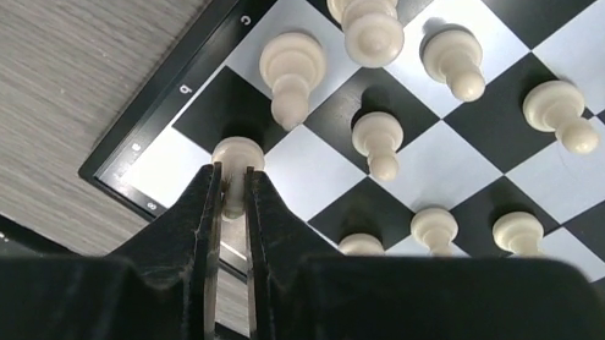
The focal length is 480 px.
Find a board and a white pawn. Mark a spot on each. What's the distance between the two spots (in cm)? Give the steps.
Board: at (548, 16), depth ≈ 13.0 cm
White pawn: at (553, 108), depth ≈ 13.5 cm
Offset across the image ≈ 2.5 cm
Depth offset = 13.5 − 13.0 = 0.5 cm
Straight-line distance = √(offset across the image² + depth offset²) = √(2.5² + 0.5²) = 2.5 cm
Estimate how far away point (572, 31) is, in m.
0.131
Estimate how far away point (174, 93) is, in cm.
15.9
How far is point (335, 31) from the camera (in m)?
0.140
